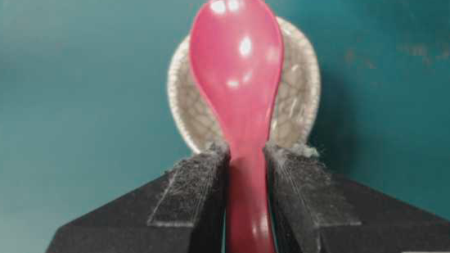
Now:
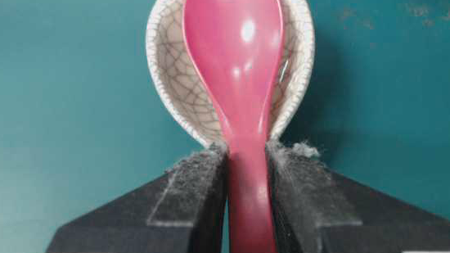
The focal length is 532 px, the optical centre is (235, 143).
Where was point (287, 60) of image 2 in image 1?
[295, 98]
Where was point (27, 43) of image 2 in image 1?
[60, 93]
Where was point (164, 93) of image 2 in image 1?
[185, 131]
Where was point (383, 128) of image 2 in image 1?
[388, 158]
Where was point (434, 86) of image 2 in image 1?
[434, 118]
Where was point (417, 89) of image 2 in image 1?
[419, 121]
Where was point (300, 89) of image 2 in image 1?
[308, 123]
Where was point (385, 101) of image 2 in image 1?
[389, 133]
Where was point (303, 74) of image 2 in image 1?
[310, 110]
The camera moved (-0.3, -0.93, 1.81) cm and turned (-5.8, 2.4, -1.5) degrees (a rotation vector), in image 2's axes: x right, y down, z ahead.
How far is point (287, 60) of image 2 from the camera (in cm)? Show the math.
In image 1: (295, 98)
Lens distortion: small
Without the rotation = (295, 98) rotated by (5.8, -2.4, 1.5) degrees = (275, 45)
Disparity in y = 45 - 60 = -15 px
Pixels from centre = 45 - 143 = -98 px
Depth = (focal length × move down - pixels from centre × move ahead) / disparity = (532 × (-0.93) - (-98) × 1.81) / (-15) = (-494.76 - (-177.38)) / (-15) = -317.38 / (-15) = 21.2 cm
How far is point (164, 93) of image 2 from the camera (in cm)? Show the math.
In image 1: (185, 131)
Lens distortion: small
Without the rotation = (185, 131) rotated by (5.8, -2.4, 1.5) degrees = (163, 75)
Disparity in y = 75 - 93 = -18 px
Pixels from centre = 75 - 143 = -68 px
Depth = (focal length × move down - pixels from centre × move ahead) / disparity = (532 × (-0.93) - (-68) × 1.81) / (-18) = (-494.76 - (-123.08)) / (-18) = -371.68 / (-18) = 20.6 cm
